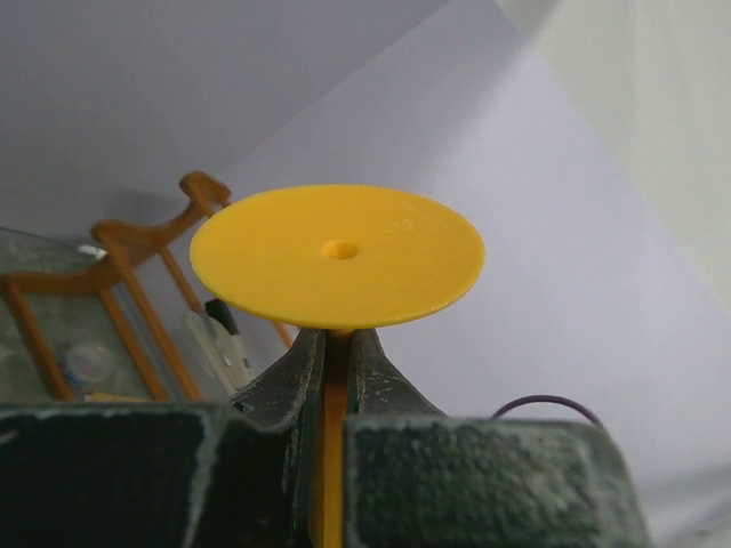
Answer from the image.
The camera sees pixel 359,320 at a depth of 8.7 cm.
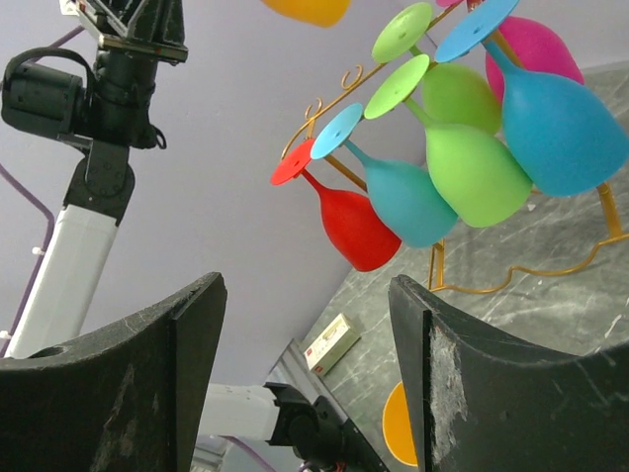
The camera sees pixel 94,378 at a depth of 6.5 cm.
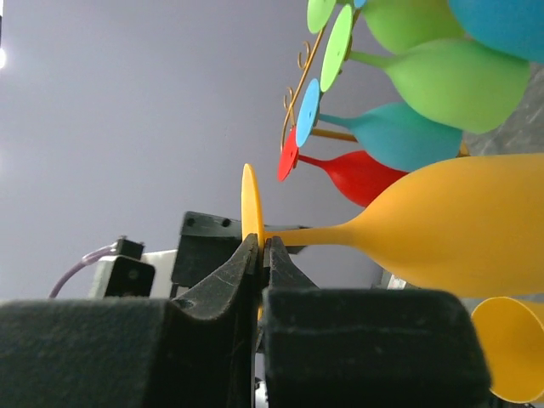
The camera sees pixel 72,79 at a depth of 67.5 cm.
